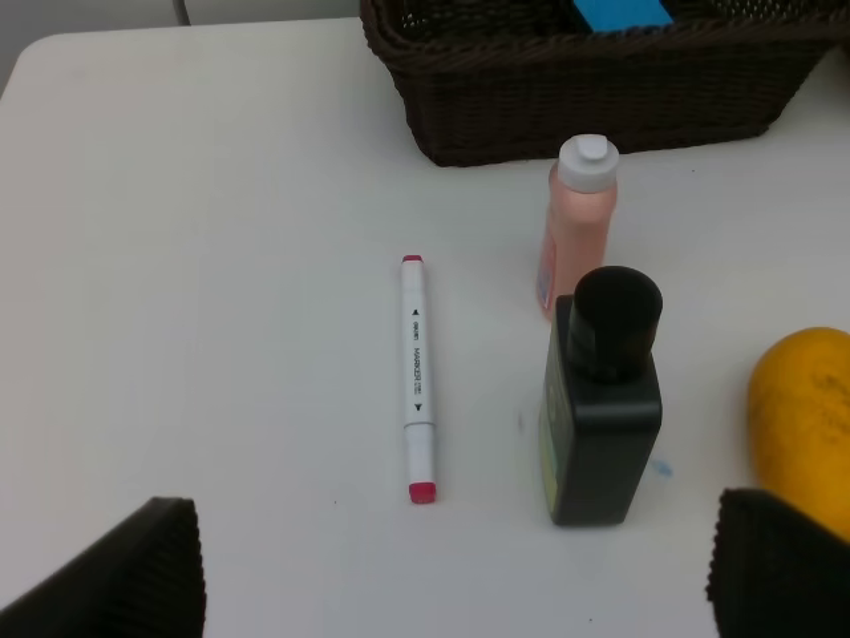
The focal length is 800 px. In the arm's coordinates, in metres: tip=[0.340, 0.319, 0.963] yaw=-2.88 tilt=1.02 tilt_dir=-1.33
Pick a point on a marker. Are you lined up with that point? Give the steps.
Marker: pixel (415, 380)
Going straight down, the gripper lands: below the picture
Offset right in the picture ≈ -0.006 m
Offset up in the picture ≈ 0.168 m
Picture right, in the arm's axes = (cos(yaw), sin(yaw)) = (cos(-2.88), sin(-2.88)) = (-0.966, -0.259)
Picture up, in the arm's axes = (-sin(yaw), cos(yaw)) = (0.259, -0.966)
Move = offset right · picture right + offset up · picture up = -0.006 · (-0.966, -0.259) + 0.168 · (0.259, -0.966) = (0.049, -0.161) m
Goal = tip + move = (0.340, 0.319) + (0.049, -0.161) = (0.389, 0.158) m
Distance to move = √(0.049² + (-0.161)²) = 0.168 m
Lined up (within 0.02 m)? 0.168 ≥ 0.02, so no
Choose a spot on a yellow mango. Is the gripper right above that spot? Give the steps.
Yellow mango: pixel (805, 404)
Going straight down, the gripper lands: below the picture
Offset right in the picture ≈ 0.166 m
Offset up in the picture ≈ 0.128 m
Picture right, in the arm's axes = (cos(yaw), sin(yaw)) = (cos(-2.88), sin(-2.88)) = (-0.966, -0.259)
Picture up, in the arm's axes = (-sin(yaw), cos(yaw)) = (0.259, -0.966)
Move = offset right · picture right + offset up · picture up = 0.166 · (-0.966, -0.259) + 0.128 · (0.259, -0.966) = (-0.127, -0.167) m
Goal = tip + move = (0.340, 0.319) + (-0.127, -0.167) = (0.213, 0.152) m
Distance to move = √((-0.127)² + (-0.167)²) = 0.210 m
Lined up (within 0.02 m)? 0.210 ≥ 0.02, so no
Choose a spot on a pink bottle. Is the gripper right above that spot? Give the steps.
Pink bottle: pixel (578, 219)
Going straight down, the gripper lands: below the picture
Offset right in the picture ≈ 0.072 m
Offset up in the picture ≈ 0.217 m
Picture right, in the arm's axes = (cos(yaw), sin(yaw)) = (cos(-2.88), sin(-2.88)) = (-0.966, -0.259)
Picture up, in the arm's axes = (-sin(yaw), cos(yaw)) = (0.259, -0.966)
Move = offset right · picture right + offset up · picture up = 0.072 · (-0.966, -0.259) + 0.217 · (0.259, -0.966) = (-0.013, -0.228) m
Goal = tip + move = (0.340, 0.319) + (-0.013, -0.228) = (0.327, 0.091) m
Distance to move = √((-0.013)² + (-0.228)²) = 0.228 m
Lined up (within 0.02 m)? 0.228 ≥ 0.02, so no
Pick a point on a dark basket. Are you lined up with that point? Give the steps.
Dark basket: pixel (598, 93)
Going straight down, the gripper lands: below the picture
Offset right in the picture ≈ 0.103 m
Offset up in the picture ≈ 0.341 m
Picture right, in the arm's axes = (cos(yaw), sin(yaw)) = (cos(-2.88), sin(-2.88)) = (-0.966, -0.259)
Picture up, in the arm's axes = (-sin(yaw), cos(yaw)) = (0.259, -0.966)
Move = offset right · picture right + offset up · picture up = 0.103 · (-0.966, -0.259) + 0.341 · (0.259, -0.966) = (-0.011, -0.356) m
Goal = tip + move = (0.340, 0.319) + (-0.011, -0.356) = (0.329, -0.037) m
Distance to move = √((-0.011)² + (-0.356)²) = 0.356 m
Lined up (within 0.02 m)? 0.356 ≥ 0.02, so no
